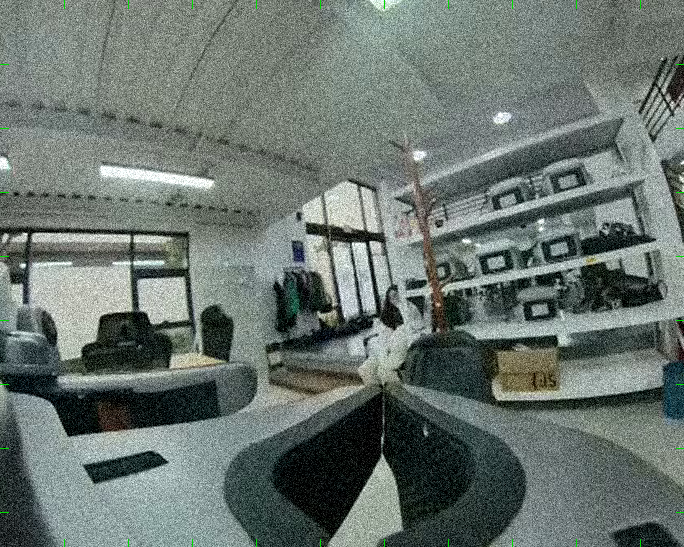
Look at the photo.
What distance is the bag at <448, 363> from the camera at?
Around 75 centimetres
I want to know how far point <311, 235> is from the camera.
Around 588 centimetres
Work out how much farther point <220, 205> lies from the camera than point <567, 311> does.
Around 263 centimetres
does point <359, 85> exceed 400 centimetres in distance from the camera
No
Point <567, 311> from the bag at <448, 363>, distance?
Around 138 centimetres
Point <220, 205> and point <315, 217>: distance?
Around 252 centimetres
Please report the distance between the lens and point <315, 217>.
Around 605 centimetres
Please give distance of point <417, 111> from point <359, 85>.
Around 73 centimetres
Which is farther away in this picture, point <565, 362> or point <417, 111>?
Point <417, 111>
